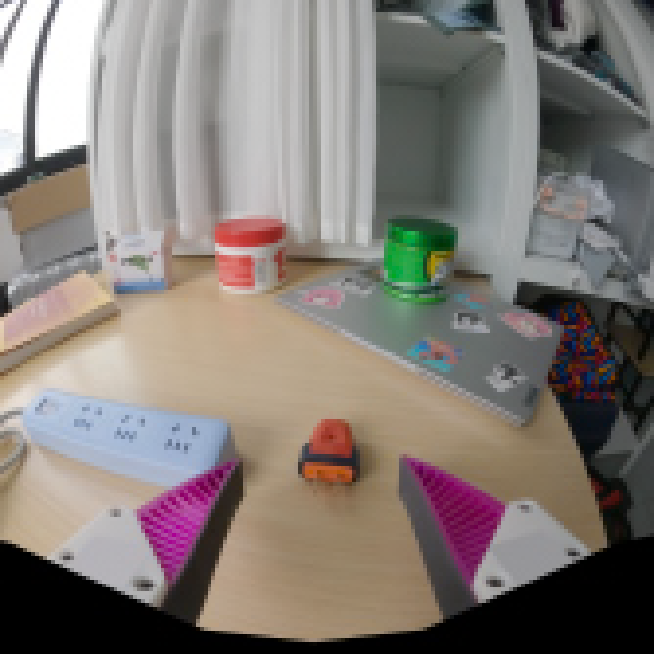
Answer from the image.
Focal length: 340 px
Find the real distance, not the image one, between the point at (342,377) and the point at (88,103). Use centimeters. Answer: 69.4
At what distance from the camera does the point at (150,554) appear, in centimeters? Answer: 6.9
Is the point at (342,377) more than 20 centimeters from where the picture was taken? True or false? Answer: true
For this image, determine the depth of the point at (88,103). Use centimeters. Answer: 42.7
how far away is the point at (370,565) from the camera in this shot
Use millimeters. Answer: 155
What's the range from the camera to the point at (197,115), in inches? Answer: 16.8
